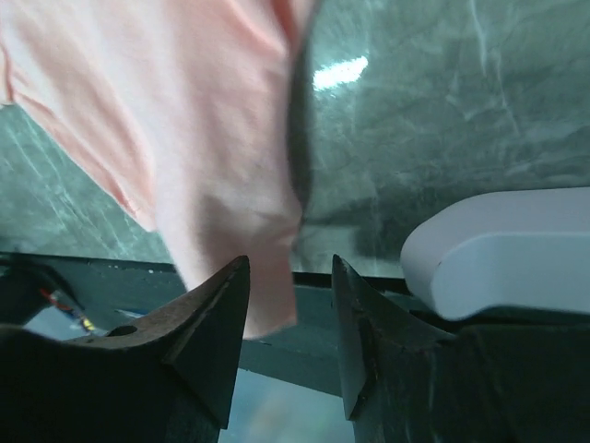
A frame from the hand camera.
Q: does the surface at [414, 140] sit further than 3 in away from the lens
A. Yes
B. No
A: A.
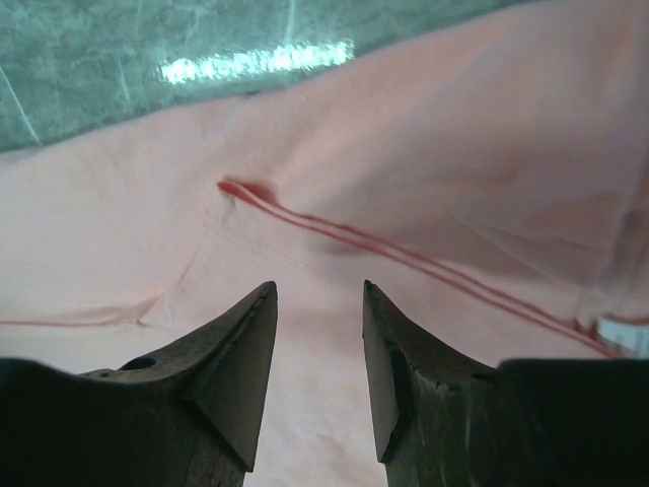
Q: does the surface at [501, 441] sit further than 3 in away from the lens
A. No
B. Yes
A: A.
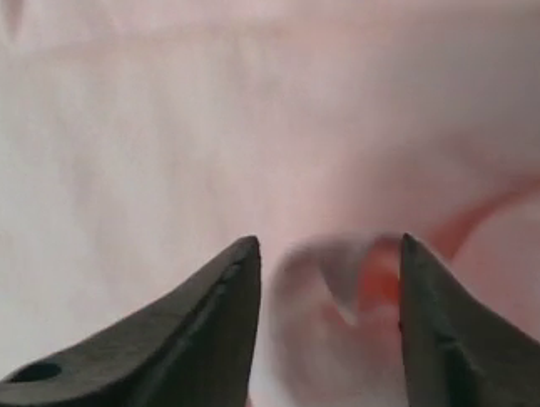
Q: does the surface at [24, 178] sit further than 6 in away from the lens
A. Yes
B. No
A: A.
